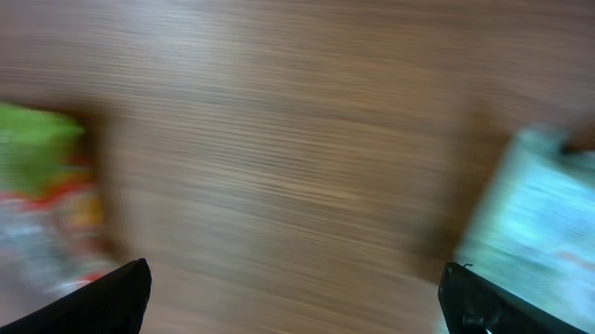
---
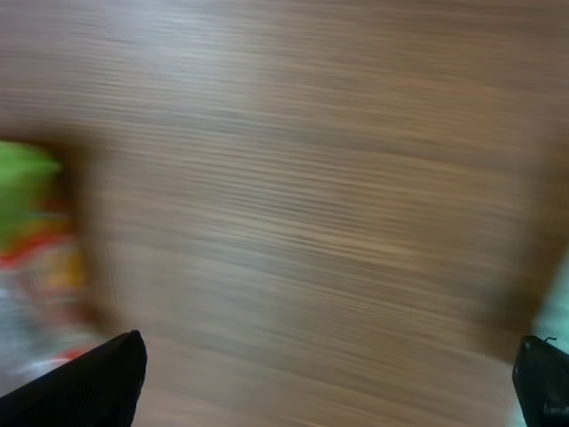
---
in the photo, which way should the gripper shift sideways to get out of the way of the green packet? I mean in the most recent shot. right
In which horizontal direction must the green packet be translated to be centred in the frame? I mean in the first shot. right
